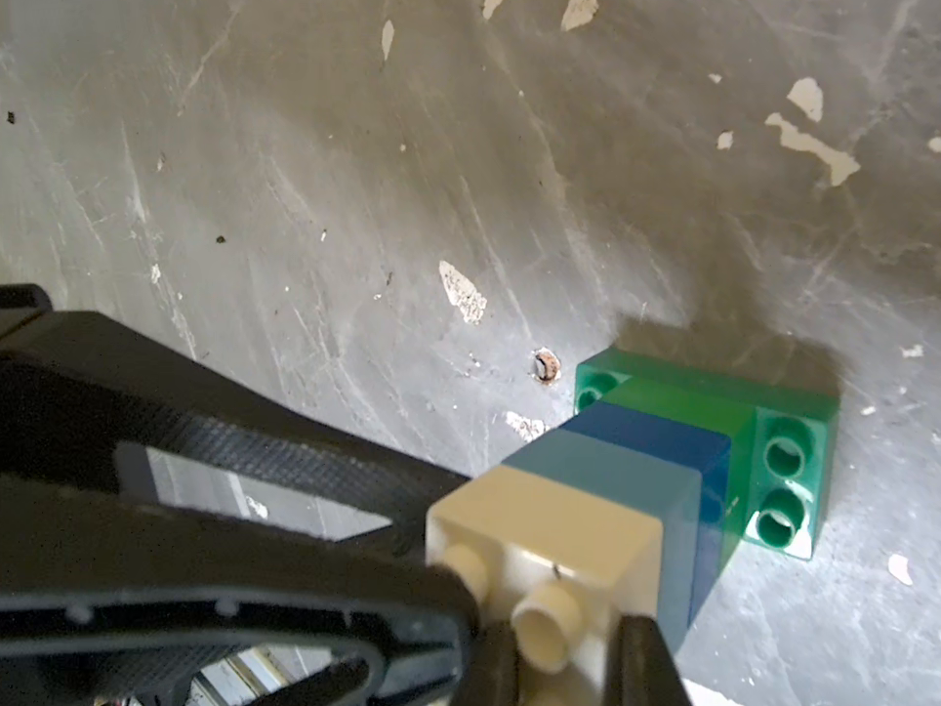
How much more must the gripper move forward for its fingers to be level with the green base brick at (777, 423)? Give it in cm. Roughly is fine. 5 cm or so.
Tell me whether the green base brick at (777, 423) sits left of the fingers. No
